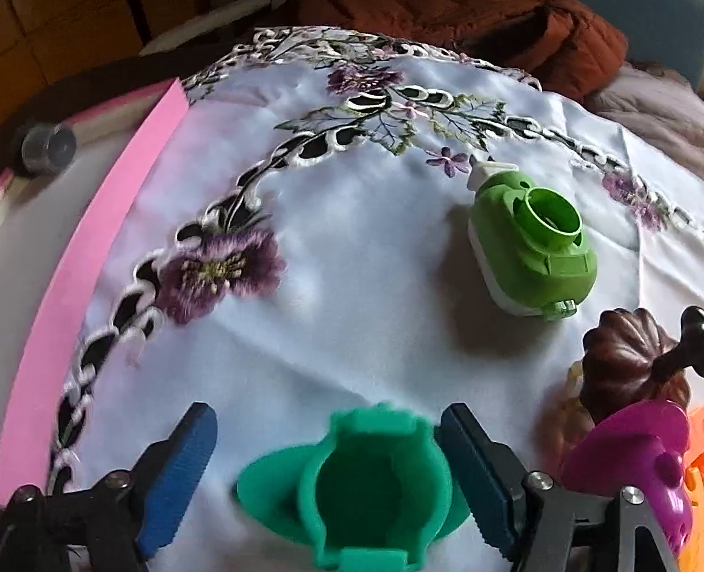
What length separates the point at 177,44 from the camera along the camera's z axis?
55.5cm

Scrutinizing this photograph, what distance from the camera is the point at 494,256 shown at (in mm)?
132

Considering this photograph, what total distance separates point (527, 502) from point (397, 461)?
0.136ft

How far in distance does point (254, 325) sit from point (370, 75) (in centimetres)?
24.5

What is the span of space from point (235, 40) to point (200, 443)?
45.5 centimetres

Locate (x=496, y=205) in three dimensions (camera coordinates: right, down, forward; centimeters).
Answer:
(6.0, -3.4, 13.5)

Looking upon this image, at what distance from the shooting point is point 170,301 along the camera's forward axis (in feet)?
0.46

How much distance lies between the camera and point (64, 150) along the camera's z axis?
8.23 inches

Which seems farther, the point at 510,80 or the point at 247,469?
the point at 510,80

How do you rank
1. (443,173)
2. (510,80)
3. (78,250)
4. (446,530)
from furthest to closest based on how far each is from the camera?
1. (510,80)
2. (443,173)
3. (78,250)
4. (446,530)

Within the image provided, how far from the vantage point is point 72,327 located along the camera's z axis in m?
0.12

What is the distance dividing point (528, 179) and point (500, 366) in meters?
0.09

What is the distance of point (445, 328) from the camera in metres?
0.14

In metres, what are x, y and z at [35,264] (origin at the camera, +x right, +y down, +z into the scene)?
(-0.200, -0.019, 0.158)

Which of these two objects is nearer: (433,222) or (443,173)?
(433,222)

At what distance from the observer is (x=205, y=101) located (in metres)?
0.25

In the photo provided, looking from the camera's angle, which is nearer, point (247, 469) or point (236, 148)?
point (247, 469)

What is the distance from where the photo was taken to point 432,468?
85 mm

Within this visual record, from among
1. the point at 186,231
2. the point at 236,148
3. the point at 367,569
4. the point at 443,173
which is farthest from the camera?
the point at 236,148

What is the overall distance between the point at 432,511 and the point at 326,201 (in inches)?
5.59

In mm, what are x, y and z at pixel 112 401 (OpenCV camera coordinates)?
(-96, 45, 113)

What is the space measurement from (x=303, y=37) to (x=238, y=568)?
420 mm

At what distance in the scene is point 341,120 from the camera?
218mm
